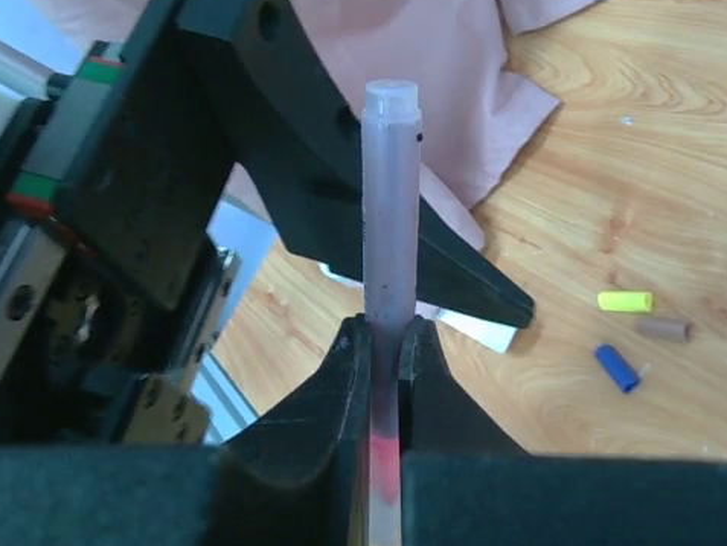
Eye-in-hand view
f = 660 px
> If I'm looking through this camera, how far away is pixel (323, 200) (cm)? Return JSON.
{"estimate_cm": 16.3}
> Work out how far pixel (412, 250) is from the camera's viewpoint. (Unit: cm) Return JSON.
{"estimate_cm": 13.3}
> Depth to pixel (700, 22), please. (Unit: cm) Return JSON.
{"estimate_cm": 41.3}
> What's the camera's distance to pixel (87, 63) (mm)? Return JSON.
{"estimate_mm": 117}
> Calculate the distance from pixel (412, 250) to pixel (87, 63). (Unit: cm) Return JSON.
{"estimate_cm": 6.8}
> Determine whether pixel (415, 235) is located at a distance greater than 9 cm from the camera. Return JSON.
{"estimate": true}
